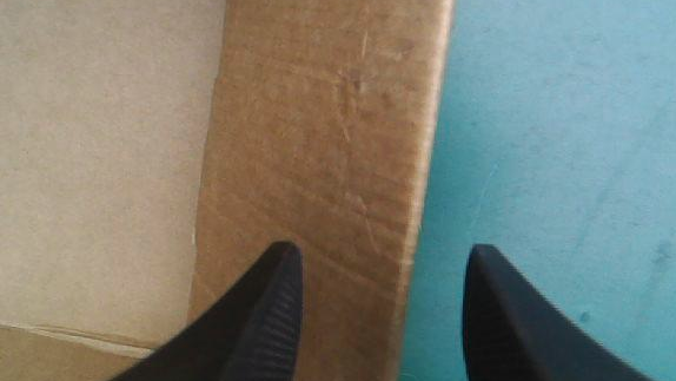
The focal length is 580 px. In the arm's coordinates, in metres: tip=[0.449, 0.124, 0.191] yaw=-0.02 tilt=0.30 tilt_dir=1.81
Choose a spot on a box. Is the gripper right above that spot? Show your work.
Box: at (205, 109)
Going straight down, the gripper lands at: (382, 285)
Gap right in the picture: about -0.075 m
Gap up in the picture: about 0.033 m
Picture right, in the arm's axes = (cos(yaw), sin(yaw)) = (cos(-0.02), sin(-0.02)) = (1.000, -0.020)
Picture up, in the arm's axes = (-sin(yaw), cos(yaw)) = (0.020, 1.000)
Move = gap right * picture right + gap up * picture up = -0.075 * (1.000, -0.020) + 0.033 * (0.020, 1.000) = (-0.074, 0.035) m
Goal = tip + move = (0.449, 0.124) + (-0.074, 0.035) = (0.375, 0.159) m
Distance to move = sqrt((-0.074)^2 + 0.035^2) = 0.082 m
Lined up (within 0.02 m)? 0.082 >= 0.02, so no
